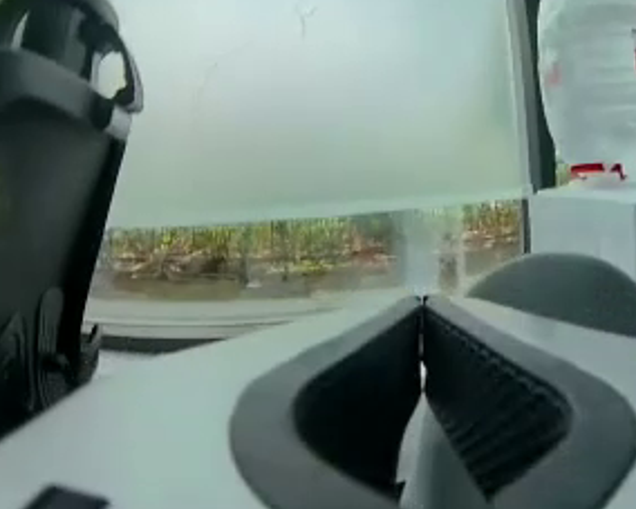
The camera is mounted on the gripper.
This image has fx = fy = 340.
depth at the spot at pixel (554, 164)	100.3 centimetres
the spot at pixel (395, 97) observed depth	97.4 centimetres
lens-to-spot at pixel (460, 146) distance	102.7 centimetres
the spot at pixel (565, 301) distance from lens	32.5 centimetres
